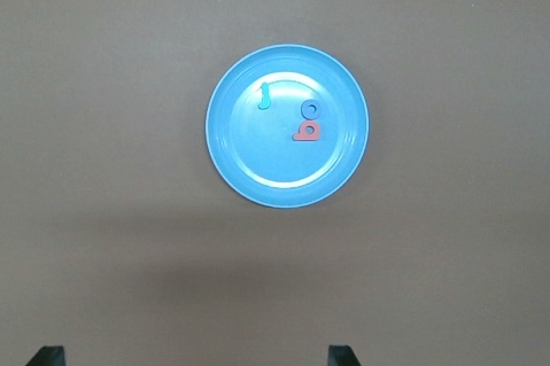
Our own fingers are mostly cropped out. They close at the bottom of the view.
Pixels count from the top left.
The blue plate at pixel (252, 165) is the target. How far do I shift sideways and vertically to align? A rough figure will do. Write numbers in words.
Four centimetres to the right; five centimetres up.
